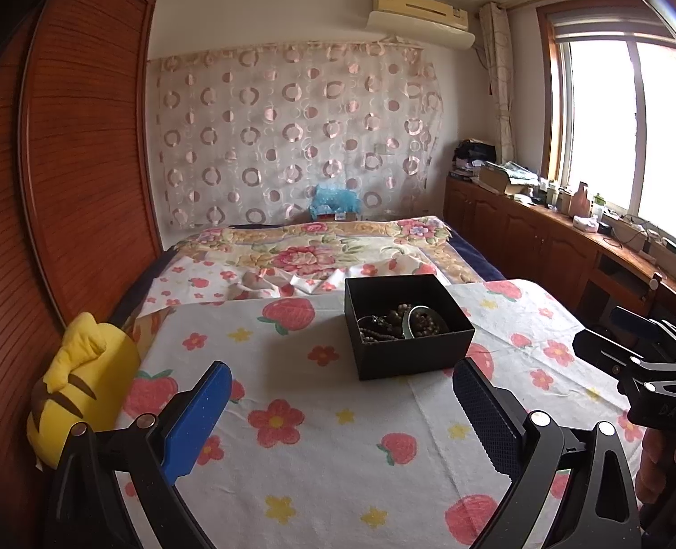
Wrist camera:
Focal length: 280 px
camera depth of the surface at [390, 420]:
0.238 meters
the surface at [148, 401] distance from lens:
0.235 meters
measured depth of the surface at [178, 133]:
1.661 meters
